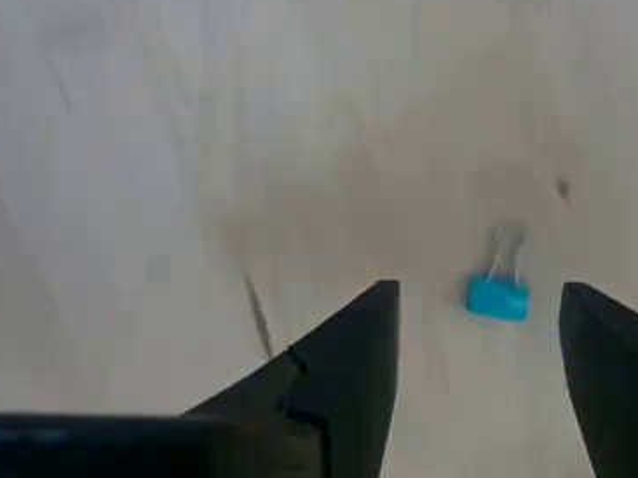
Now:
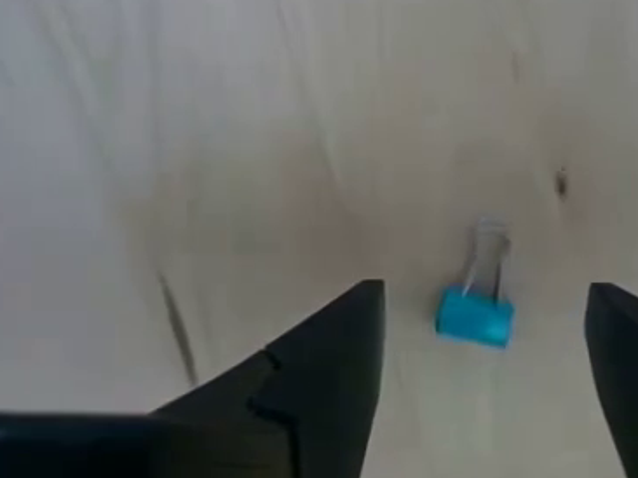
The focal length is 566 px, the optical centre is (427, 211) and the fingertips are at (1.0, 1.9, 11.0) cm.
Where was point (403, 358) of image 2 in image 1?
[437, 334]
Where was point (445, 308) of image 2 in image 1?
[473, 292]
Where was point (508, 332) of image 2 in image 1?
[525, 310]
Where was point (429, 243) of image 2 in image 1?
[456, 241]
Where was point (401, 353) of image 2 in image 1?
[436, 330]
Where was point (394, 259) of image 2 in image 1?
[427, 253]
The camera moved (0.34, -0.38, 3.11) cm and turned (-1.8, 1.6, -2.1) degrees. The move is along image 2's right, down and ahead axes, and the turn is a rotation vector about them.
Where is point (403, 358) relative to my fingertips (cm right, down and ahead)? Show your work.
Same point in image 1: (437, 334)
Lens distortion: small
With the camera's turn undone = (437, 334) rotated by (1.8, -1.6, 2.1) degrees = (417, 315)
Parallax in y = 315 - 358 = -43 px
Pixels from centre = 315 - 211 = 104 px
Depth = (focal length * move down - pixels from centre * move ahead) / parallax = (566 * (-0.38) - 104 * 3.11) / (-43) = (-215.08 - 323.44) / (-43) = -538.52 / (-43) = 12.5 cm
Right of the camera = (x - centre x) * depth / focal length = (403 - 427) * 12.5 / 566 = -0.5 cm
Down from the camera = (y - centre y) * depth / focal length = (358 - 211) * 12.5 / 566 = 3.2 cm
Offset = (right, down, depth) - fingertips = (-0.5, 3.2, 12.5) - (1.0, 1.9, 11.0) = (-1.5, 1.3, 1.5) cm
Is that point where the fingertips would close? maybe
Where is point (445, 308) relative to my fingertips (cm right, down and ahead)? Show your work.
Same point in image 1: (473, 292)
Lens distortion: small
With the camera's turn undone = (473, 292) rotated by (1.8, -1.6, 2.1) degrees = (454, 275)
Parallax in y = 275 - 308 = -33 px
Pixels from centre = 275 - 211 = 64 px
Depth = (focal length * move down - pixels from centre * move ahead) / parallax = (566 * (-0.38) - 64 * 3.11) / (-33) = (-215.08 - 199.04) / (-33) = -414.12 / (-33) = 12.5 cm
Right of the camera = (x - centre x) * depth / focal length = (445 - 427) * 12.5 / 566 = 0.4 cm
Down from the camera = (y - centre y) * depth / focal length = (308 - 211) * 12.5 / 566 = 2.1 cm
Offset = (right, down, depth) - fingertips = (0.4, 2.1, 12.5) - (1.0, 1.9, 11.0) = (-0.6, 0.2, 1.5) cm
Is that point where the fingertips would close? maybe
